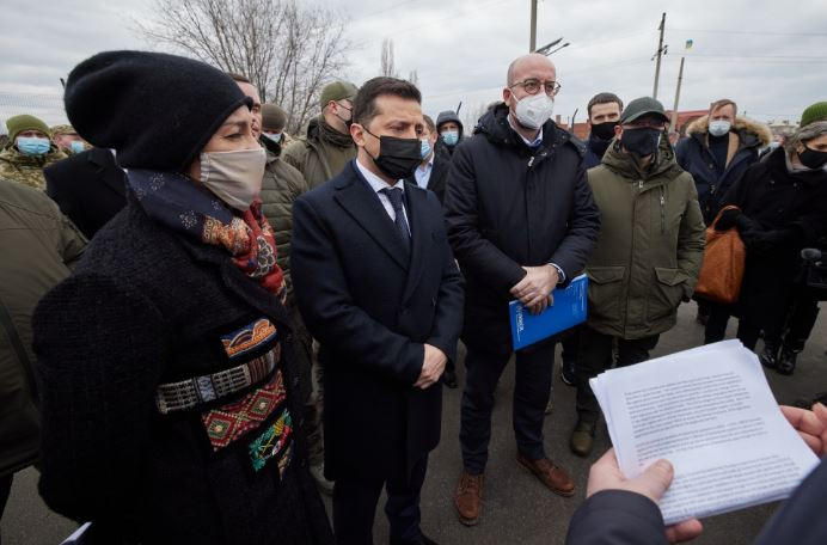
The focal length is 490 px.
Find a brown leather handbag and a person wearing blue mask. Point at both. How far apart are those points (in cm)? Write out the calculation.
Brown leather handbag: at (722, 264), depth ≈ 225.1 cm
Person wearing blue mask: at (436, 184), depth ≈ 268.3 cm
Gap across the image ≈ 135.9 cm
Depth gap = 268.3 − 225.1 = 43.2 cm
Straight-line distance = √(gap across the image² + depth gap²) = √(135.9² + 43.2²) = 142.6 cm
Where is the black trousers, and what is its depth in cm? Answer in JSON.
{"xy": [522, 402], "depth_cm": 184.5}
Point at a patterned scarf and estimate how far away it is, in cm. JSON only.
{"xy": [212, 222], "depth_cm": 92.4}
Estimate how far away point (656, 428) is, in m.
0.798
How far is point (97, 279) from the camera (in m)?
0.782
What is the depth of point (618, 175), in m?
1.880
